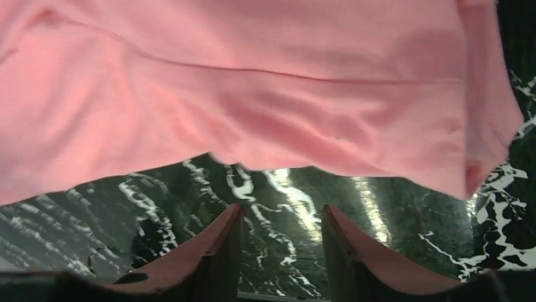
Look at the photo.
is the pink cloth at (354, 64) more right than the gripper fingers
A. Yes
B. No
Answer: A.
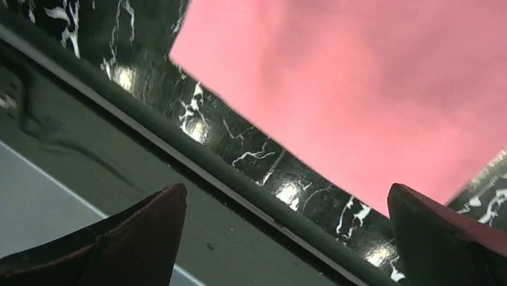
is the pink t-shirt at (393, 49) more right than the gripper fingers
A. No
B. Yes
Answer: B.
